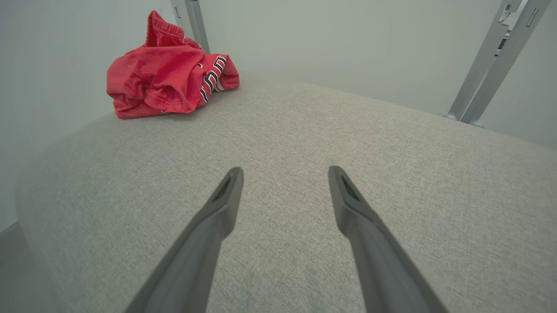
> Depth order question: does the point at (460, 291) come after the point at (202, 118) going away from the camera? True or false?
False.
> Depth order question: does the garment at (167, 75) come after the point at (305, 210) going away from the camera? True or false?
True.
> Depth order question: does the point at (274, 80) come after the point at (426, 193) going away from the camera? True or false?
True.
